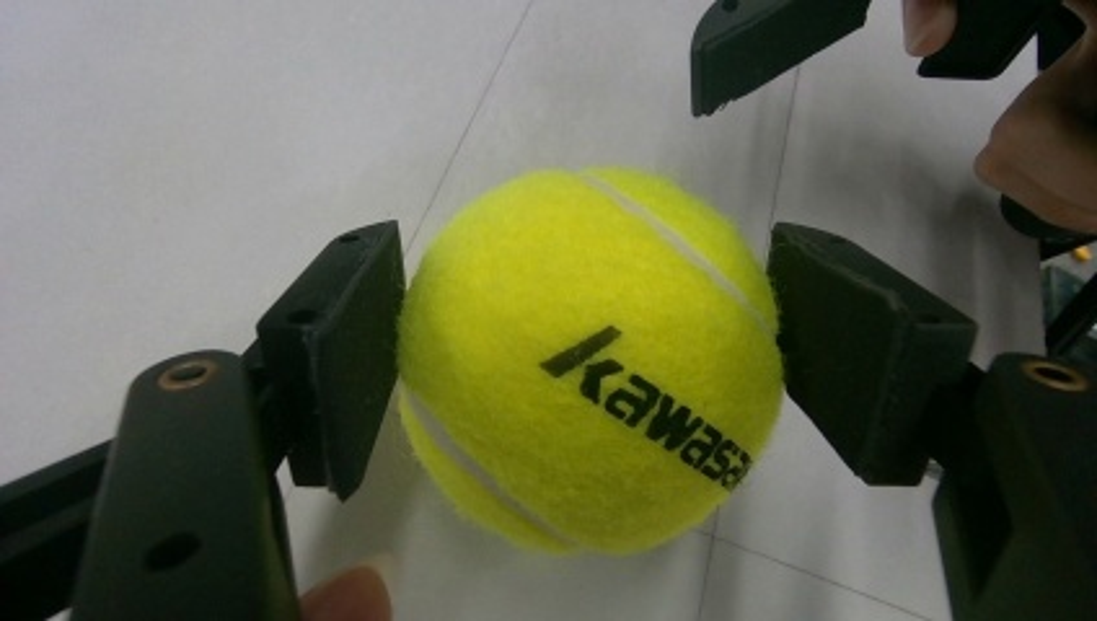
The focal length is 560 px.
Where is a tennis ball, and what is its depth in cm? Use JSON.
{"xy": [588, 358], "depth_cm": 7.2}
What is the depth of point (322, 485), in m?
0.08
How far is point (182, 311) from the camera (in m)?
0.12
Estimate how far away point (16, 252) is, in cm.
11.1
